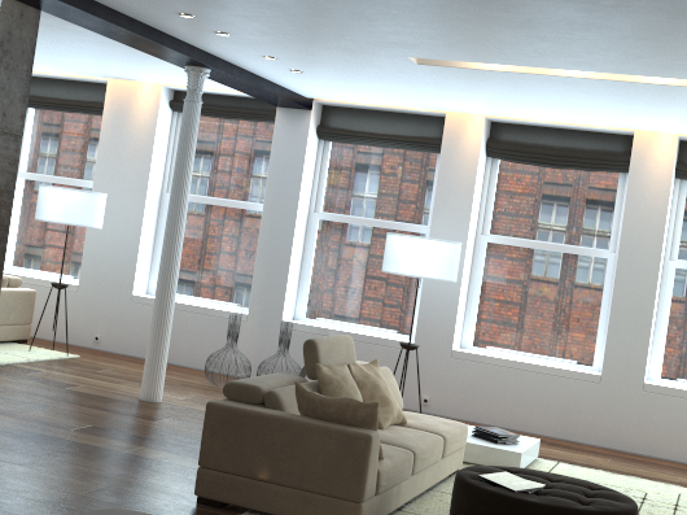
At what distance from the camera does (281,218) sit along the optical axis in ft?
39.6

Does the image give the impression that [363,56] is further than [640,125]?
No

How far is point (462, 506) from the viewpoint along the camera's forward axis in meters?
6.57

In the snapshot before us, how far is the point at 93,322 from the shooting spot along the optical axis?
41.8ft

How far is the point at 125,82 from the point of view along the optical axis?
12.7 m

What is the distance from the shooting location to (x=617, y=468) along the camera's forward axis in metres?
9.92

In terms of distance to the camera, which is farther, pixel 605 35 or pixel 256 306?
pixel 256 306

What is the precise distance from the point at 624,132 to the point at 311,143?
3.19 meters

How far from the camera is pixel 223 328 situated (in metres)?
12.2

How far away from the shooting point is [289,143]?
12060 millimetres

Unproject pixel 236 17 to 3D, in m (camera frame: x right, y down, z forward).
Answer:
(-0.73, -1.63, 7.74)

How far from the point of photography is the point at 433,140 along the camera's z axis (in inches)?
464

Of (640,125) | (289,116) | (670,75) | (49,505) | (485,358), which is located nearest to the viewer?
(49,505)

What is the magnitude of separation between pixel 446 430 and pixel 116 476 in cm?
244

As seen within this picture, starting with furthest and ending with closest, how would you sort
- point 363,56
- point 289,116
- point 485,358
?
point 289,116 → point 485,358 → point 363,56

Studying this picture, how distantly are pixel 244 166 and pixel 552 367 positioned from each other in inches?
158

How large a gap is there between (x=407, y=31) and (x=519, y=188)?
4.51 m

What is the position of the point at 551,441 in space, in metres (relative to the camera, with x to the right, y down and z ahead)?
(1.95, 1.72, 10.91)

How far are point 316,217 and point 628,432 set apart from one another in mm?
3853

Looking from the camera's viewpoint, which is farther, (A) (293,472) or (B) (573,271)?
(B) (573,271)

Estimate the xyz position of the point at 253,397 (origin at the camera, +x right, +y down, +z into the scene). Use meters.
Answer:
(-0.52, 0.81, 6.68)

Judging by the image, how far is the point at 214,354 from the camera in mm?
12263

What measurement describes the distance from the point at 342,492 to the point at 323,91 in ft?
18.4
